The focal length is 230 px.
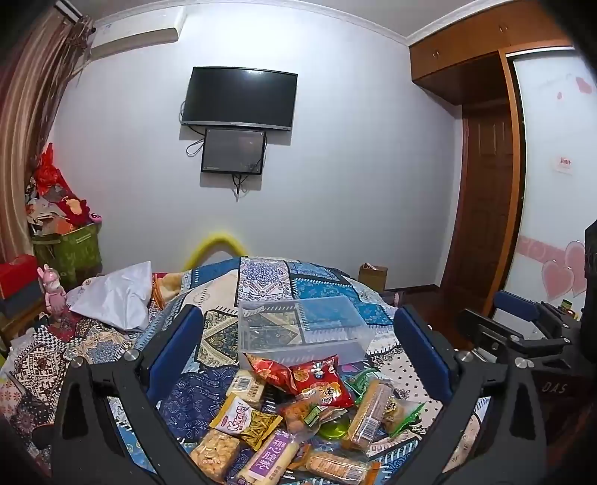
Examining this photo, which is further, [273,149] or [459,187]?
[459,187]

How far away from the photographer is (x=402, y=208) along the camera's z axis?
178.8 cm

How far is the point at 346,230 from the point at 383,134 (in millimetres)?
824

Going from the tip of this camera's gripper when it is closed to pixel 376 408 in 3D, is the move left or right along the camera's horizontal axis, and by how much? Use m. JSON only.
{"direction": "right", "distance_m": 0.105}

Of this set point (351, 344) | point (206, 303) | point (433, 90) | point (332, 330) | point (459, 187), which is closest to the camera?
point (351, 344)

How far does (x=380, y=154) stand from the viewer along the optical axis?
1.61 m

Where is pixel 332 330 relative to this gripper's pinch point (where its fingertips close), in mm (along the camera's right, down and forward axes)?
(79, 179, 385)

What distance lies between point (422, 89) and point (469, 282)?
6.024 ft

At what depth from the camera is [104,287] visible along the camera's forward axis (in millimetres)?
699

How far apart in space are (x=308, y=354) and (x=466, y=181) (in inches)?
87.01

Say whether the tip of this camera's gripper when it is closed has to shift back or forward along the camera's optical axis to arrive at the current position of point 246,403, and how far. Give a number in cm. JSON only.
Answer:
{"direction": "forward", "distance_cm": 13.2}

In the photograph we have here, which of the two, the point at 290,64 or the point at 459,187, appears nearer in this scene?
the point at 290,64

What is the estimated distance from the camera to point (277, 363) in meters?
0.33

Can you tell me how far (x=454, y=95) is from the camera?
1.46 metres

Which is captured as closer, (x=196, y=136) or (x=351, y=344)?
(x=351, y=344)

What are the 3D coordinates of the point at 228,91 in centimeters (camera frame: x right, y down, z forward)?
(-45.0, -94.9, 118.3)

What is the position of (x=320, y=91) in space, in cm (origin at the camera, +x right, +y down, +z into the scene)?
(15.4, -106.7, 138.5)

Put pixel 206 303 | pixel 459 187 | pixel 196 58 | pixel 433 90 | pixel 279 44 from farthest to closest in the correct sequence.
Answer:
pixel 459 187 → pixel 433 90 → pixel 279 44 → pixel 196 58 → pixel 206 303

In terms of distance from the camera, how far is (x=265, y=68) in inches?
49.31

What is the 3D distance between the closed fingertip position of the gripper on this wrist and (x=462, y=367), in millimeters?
95

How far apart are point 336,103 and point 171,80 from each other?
1.21 meters

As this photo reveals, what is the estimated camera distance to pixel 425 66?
4.221ft

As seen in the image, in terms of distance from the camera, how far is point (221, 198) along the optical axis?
143.2cm

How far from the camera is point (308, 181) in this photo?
5.056 feet

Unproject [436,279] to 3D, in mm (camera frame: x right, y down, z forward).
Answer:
(1473, 418, 2126)

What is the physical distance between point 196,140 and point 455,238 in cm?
237.2

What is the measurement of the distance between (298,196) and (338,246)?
1.609 ft
